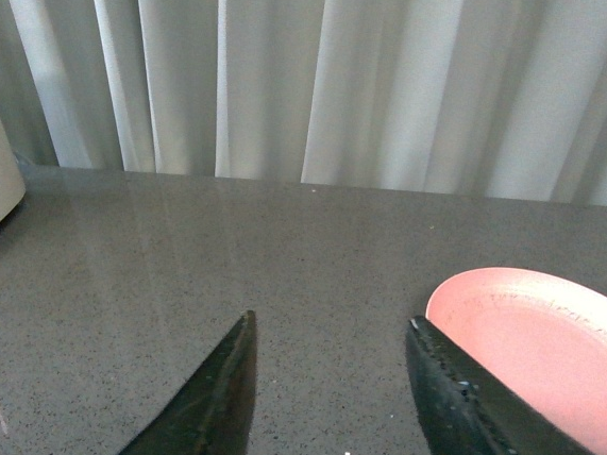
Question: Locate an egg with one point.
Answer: I can't see the egg here.

